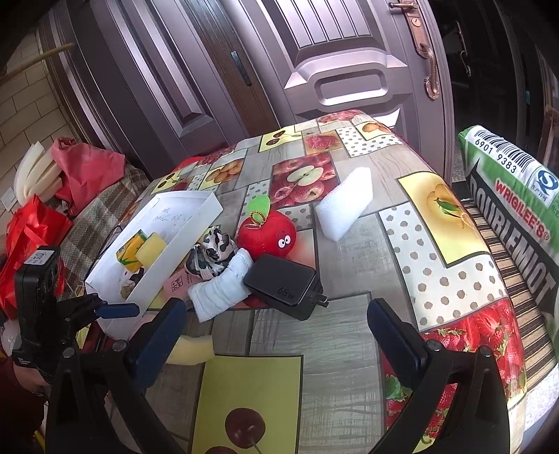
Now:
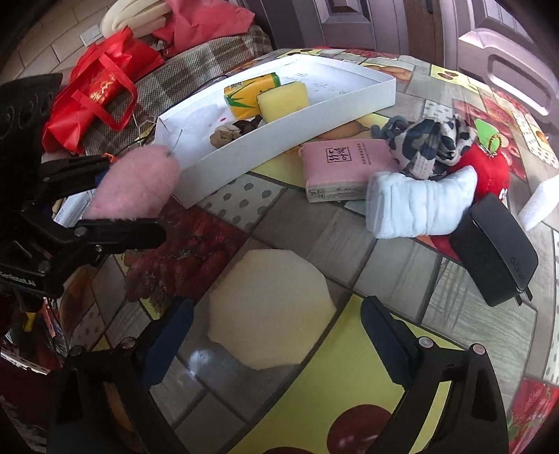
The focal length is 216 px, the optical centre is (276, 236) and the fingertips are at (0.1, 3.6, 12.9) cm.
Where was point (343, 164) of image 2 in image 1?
[179, 289]
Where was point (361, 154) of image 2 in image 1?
[187, 277]
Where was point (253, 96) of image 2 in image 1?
[133, 254]
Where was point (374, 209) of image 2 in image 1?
[195, 308]
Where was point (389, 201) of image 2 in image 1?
[197, 302]
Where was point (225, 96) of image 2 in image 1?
[118, 260]
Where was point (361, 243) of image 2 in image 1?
[206, 326]
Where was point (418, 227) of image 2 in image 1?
[220, 306]
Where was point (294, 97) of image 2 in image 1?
[155, 245]
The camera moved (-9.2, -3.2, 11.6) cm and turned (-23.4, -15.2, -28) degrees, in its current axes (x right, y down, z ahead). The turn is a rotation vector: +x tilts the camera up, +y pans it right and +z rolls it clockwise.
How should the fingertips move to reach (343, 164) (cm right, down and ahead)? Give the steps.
Match in image 1: (179, 289)
Lens distortion: too large to triangulate
Estimated depth ≈ 14.1 cm
Right of the camera ≈ 4.7 cm
Down from the camera ≈ -5.1 cm
Offset = (right, down, depth) − fingertips = (4.7, -5.1, 14.1) − (0.1, 3.6, 12.9) = (4.6, -8.7, 1.2) cm
Would the fingertips close on that exact spot? no
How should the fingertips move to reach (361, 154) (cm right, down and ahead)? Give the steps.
Match in image 1: (187, 277)
Lens distortion: too large to triangulate
Estimated depth ≈ 14.3 cm
Right of the camera ≈ 6.2 cm
Down from the camera ≈ -6.1 cm
Offset = (right, down, depth) − fingertips = (6.2, -6.1, 14.3) − (0.1, 3.6, 12.9) = (6.1, -9.7, 1.4) cm
Would the fingertips close on that exact spot? no
